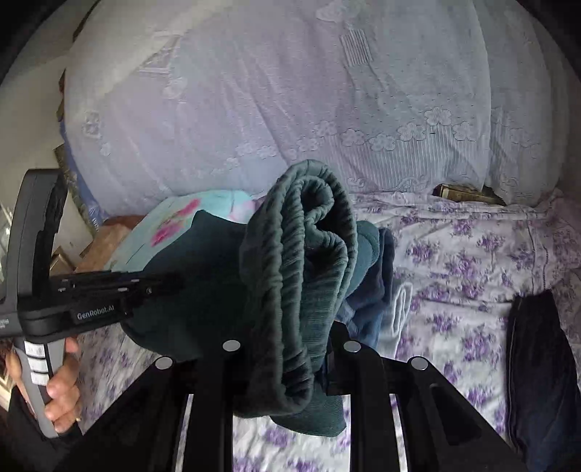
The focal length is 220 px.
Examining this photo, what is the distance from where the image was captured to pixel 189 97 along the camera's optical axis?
427 millimetres

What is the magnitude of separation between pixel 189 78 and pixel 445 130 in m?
0.572

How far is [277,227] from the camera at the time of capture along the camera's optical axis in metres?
0.084

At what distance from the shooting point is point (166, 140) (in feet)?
1.754

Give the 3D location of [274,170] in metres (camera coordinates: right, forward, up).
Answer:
(-0.044, 0.544, 0.196)

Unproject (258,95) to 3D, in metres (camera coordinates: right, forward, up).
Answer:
(-0.072, 0.402, 0.331)

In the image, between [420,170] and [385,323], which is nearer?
[385,323]

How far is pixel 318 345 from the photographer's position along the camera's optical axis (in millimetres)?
84

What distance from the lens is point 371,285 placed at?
221mm

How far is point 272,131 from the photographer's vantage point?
46.3cm

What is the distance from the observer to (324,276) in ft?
0.315

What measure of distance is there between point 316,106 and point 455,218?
34.6 cm

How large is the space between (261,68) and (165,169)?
453 millimetres

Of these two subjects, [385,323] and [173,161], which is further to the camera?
[173,161]

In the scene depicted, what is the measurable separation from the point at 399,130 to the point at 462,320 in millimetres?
356

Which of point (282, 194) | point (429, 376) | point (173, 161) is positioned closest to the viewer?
point (429, 376)

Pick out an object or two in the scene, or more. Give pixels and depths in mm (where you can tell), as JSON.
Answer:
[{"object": "ribbed elastic waistband", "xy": [301, 254]}, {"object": "bed sheet", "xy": [454, 261], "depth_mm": 329}, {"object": "dark folded garment", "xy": [537, 363]}]

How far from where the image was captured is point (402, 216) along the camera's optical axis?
0.398 metres
